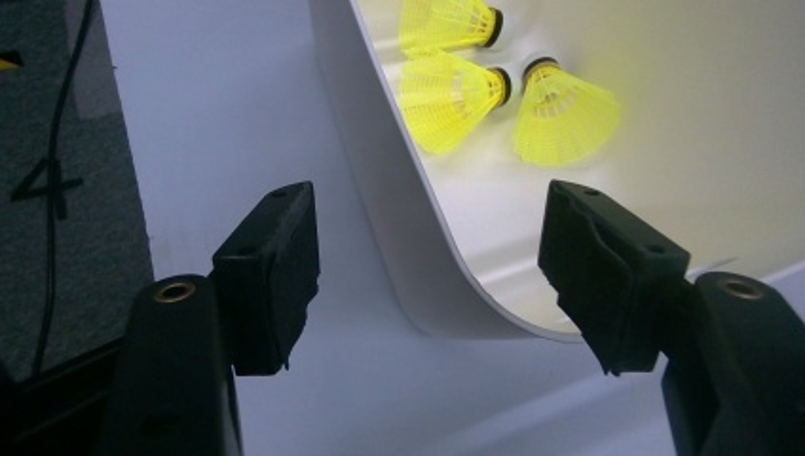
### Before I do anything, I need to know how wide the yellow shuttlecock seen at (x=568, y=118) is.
Around 2.5 in across.

